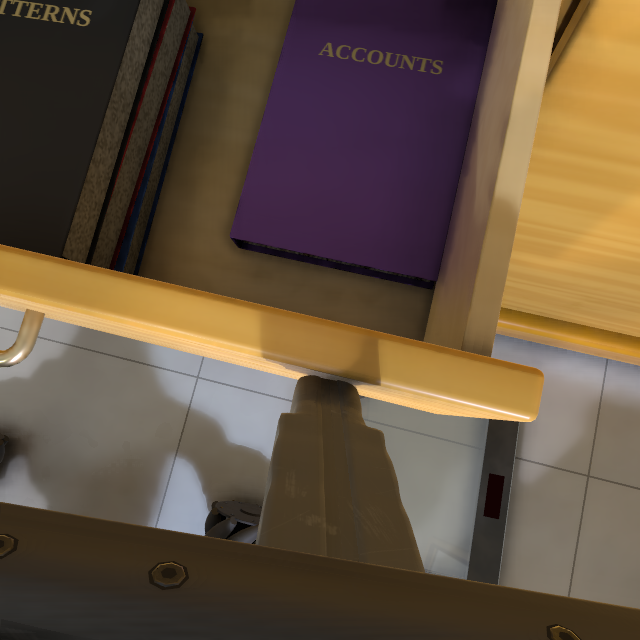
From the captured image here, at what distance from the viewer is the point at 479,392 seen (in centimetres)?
14.6

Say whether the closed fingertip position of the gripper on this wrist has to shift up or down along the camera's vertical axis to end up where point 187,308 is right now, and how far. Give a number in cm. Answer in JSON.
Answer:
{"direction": "up", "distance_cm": 3.6}

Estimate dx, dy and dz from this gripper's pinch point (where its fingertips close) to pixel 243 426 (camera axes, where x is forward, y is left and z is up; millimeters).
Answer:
(621, 121, -135)

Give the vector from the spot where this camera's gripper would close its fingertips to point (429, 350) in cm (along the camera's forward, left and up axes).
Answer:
(-3.3, -3.1, 2.3)

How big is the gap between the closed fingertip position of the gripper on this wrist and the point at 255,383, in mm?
643

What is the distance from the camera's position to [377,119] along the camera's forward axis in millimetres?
323

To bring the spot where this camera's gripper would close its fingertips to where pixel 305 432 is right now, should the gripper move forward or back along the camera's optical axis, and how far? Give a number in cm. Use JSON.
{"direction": "back", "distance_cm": 5.0}

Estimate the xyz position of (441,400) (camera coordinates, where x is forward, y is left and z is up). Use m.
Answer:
(0.149, -0.035, -0.023)

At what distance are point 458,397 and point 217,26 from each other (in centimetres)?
34.4

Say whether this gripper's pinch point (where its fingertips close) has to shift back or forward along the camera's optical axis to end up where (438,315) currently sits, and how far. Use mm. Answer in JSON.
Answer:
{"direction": "forward", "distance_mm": 82}

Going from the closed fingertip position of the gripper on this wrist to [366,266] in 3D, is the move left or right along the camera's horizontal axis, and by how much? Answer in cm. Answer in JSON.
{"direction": "right", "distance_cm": 2.7}

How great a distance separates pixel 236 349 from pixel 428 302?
19.4cm

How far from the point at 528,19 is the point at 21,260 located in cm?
19.7

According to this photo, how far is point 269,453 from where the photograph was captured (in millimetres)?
794

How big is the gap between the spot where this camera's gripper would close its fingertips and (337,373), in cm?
3.5

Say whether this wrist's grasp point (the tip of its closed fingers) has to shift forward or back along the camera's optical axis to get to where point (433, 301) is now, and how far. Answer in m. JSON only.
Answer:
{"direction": "forward", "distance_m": 0.130}

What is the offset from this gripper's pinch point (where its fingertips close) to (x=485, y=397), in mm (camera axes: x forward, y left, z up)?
(-37, -47, 10)

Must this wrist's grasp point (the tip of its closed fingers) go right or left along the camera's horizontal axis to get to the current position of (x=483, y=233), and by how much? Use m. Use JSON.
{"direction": "right", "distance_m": 0.056}

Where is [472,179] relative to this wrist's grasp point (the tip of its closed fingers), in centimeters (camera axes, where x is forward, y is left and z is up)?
(7.0, -7.5, 10.1)

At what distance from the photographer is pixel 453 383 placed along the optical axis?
147 millimetres
